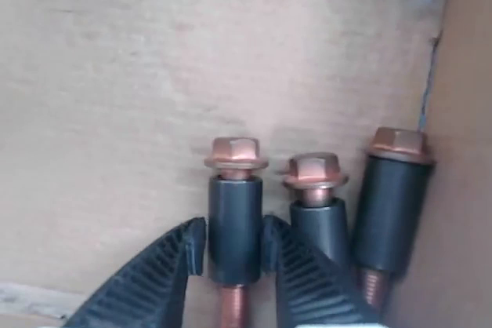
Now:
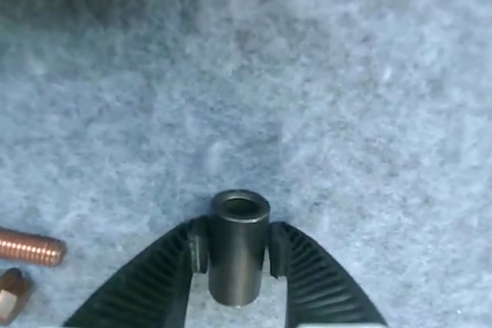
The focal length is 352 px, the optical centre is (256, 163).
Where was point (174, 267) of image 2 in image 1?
on the gripper
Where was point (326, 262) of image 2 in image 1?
on the gripper
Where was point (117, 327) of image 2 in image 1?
on the gripper
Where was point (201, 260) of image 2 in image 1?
on the gripper
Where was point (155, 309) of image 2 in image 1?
on the gripper
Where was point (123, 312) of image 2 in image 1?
on the gripper
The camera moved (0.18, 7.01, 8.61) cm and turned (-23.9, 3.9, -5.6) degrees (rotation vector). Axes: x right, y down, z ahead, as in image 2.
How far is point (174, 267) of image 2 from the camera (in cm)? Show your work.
In image 1: it moves with the camera, so can't triangulate
Estimated depth ≈ 9.8 cm
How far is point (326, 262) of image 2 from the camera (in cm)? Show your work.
In image 1: it moves with the camera, so can't triangulate
Estimated depth ≈ 9.8 cm
